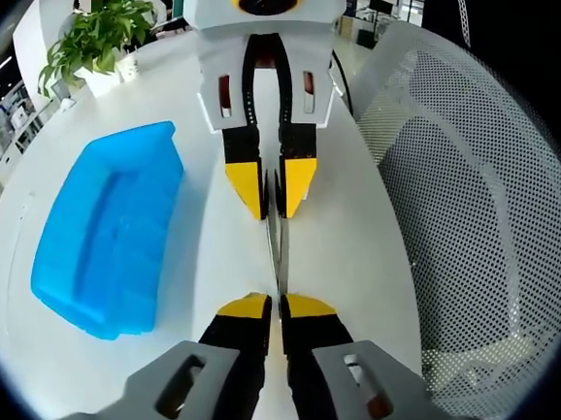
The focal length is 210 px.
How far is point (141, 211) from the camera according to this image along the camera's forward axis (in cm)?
11.1

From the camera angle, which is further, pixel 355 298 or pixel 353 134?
pixel 353 134

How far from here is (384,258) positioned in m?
0.140

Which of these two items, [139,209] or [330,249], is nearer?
[139,209]

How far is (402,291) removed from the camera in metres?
0.125

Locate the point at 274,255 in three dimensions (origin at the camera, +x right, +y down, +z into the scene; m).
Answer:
(-0.004, 0.032, 0.141)

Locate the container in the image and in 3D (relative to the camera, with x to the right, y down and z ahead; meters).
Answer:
[106, 231], at (-0.163, 0.022, 0.140)

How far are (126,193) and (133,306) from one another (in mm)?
126

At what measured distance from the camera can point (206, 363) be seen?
1.83 inches

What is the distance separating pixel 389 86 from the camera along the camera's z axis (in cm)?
21.4

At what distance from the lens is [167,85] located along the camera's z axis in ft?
1.020

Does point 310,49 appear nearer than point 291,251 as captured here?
Yes

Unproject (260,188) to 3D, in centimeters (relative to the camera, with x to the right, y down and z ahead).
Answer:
(-1.3, -1.4, 12.9)

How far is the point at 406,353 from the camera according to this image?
0.099 m

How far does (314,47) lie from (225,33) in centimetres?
5.2

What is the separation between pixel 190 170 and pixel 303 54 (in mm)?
144

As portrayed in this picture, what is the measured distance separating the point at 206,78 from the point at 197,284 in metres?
0.134

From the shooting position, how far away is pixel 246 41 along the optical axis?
8.6 centimetres
